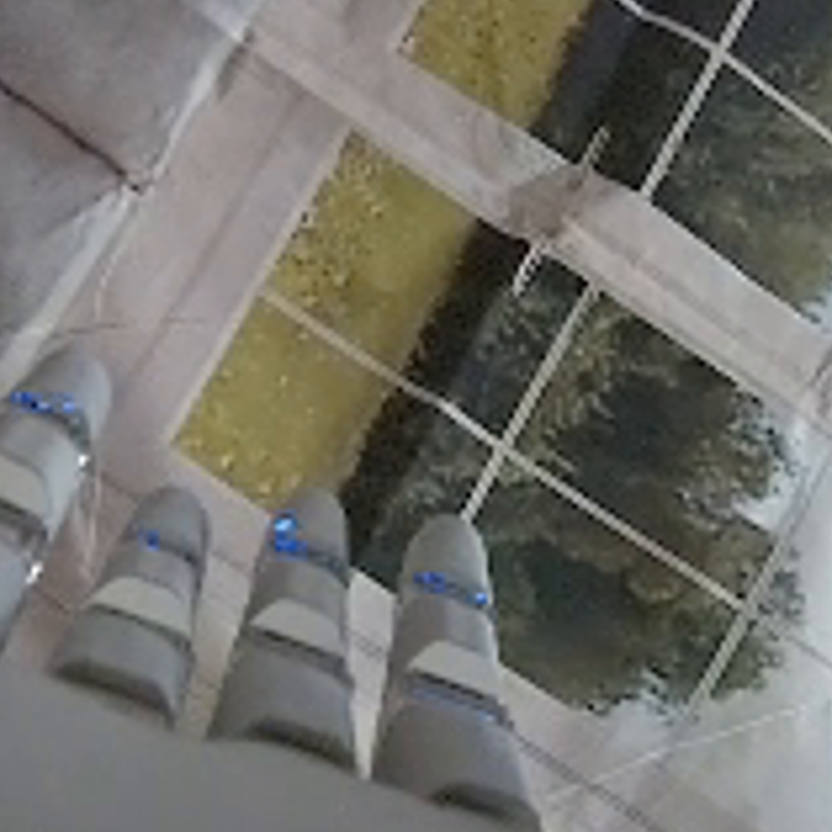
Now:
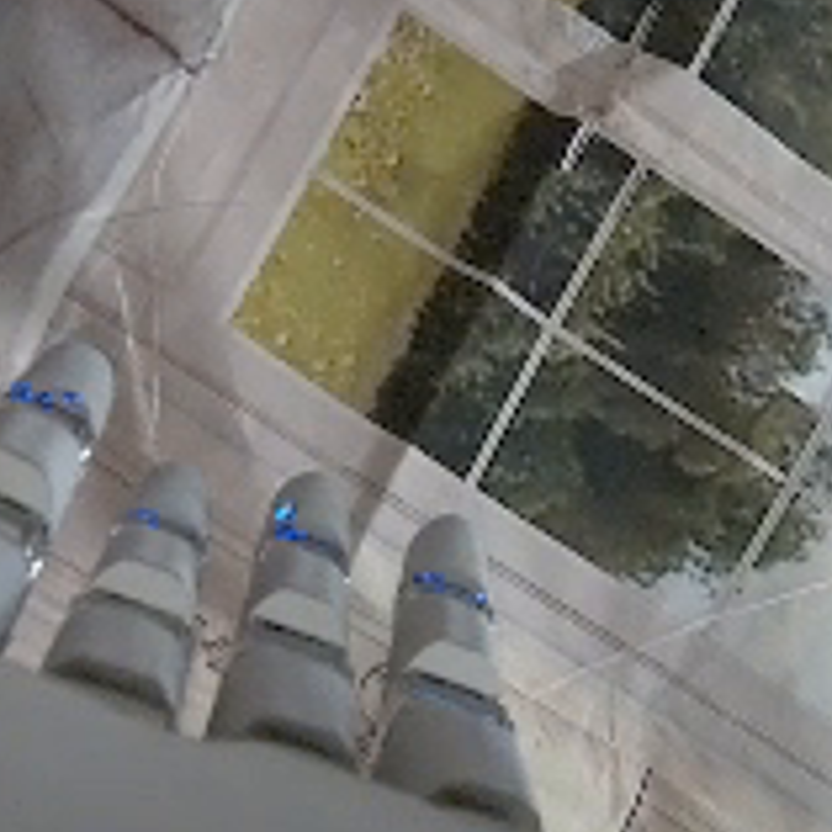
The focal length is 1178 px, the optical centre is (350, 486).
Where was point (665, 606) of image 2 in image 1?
[619, 736]
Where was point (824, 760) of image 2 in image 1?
out of view
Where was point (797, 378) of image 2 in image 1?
[752, 503]
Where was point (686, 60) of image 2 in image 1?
[636, 182]
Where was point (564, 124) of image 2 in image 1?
[515, 245]
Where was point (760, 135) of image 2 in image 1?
[711, 257]
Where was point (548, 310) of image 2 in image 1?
[498, 431]
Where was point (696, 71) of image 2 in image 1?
[647, 193]
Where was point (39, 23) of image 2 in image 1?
out of view
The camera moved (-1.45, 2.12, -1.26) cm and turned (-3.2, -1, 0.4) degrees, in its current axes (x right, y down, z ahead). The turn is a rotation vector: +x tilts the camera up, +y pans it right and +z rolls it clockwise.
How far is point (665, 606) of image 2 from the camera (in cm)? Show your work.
In image 1: (619, 736)
Lens distortion: small, but non-square pixels can throw off triangulation
Depth by eye ≈ 53.5 cm
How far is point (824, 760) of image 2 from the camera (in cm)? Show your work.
In image 1: out of view, so can't triangulate
Depth by eye ≈ 54.0 cm
